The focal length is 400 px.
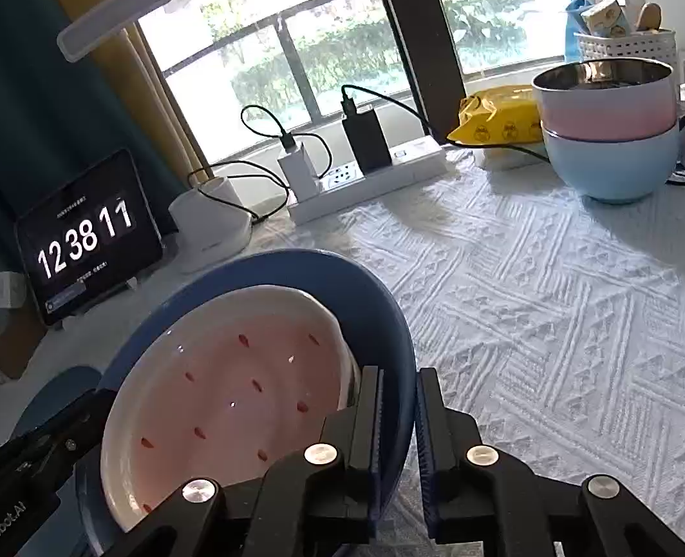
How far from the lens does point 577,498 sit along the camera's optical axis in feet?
0.203

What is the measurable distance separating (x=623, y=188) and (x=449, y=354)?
176 mm

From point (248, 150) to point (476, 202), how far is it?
1.943m

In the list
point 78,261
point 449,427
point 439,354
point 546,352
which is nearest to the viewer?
point 449,427

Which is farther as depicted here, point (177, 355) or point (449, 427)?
point (177, 355)

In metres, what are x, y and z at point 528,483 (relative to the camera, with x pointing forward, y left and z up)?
(0.064, -0.035, -0.041)

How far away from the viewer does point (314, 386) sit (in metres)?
0.163

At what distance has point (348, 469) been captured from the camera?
3.02 inches

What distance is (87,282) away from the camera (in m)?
0.481

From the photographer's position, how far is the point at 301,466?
0.251ft

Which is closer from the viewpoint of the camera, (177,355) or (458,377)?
(177,355)

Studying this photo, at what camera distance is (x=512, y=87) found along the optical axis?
373mm

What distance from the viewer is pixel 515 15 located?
1.575 m

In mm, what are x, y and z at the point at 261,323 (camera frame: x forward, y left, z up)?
(176, 37, -20)

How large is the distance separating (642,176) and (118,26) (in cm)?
52.4

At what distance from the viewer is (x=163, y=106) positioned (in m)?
0.453

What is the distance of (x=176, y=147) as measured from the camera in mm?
484

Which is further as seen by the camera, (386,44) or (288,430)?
(386,44)

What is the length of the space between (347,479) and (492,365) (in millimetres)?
149

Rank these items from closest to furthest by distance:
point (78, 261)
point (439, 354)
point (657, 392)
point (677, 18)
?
point (657, 392) < point (439, 354) < point (78, 261) < point (677, 18)

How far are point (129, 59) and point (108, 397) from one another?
43.9 cm

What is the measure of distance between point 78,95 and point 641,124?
2.017ft

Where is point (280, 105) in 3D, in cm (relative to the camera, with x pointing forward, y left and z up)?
(190.6, 34.1, 88.9)
